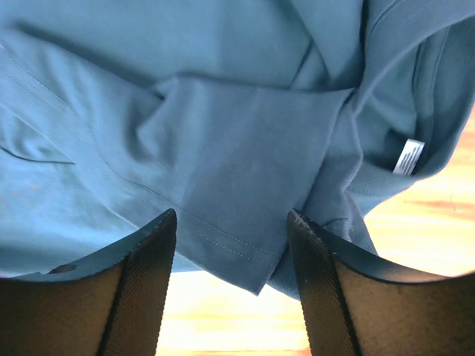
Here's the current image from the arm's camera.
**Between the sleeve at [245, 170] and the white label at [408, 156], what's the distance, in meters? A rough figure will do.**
0.10

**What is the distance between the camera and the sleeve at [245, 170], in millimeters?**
165

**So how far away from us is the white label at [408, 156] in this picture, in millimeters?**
169

